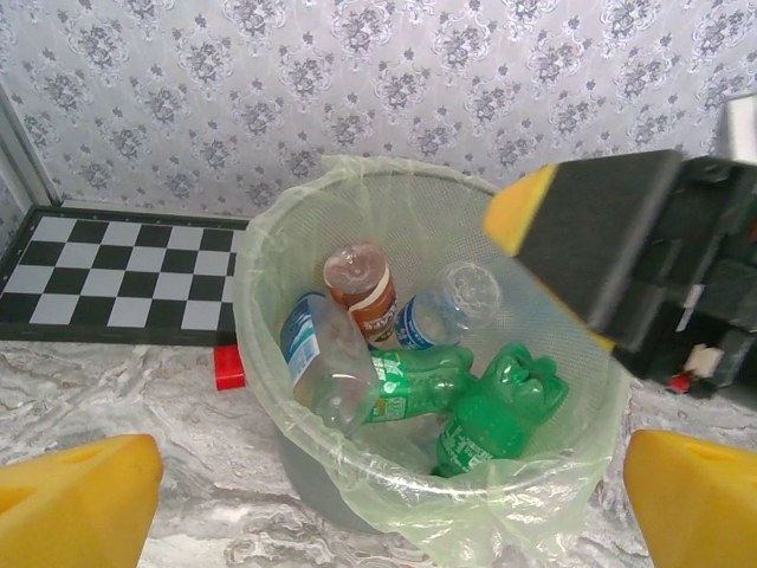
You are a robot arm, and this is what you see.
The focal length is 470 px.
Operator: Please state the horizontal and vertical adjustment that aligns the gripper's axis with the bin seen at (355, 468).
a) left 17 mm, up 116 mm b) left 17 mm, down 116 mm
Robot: b
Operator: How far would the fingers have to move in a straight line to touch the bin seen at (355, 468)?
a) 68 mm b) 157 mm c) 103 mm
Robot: b
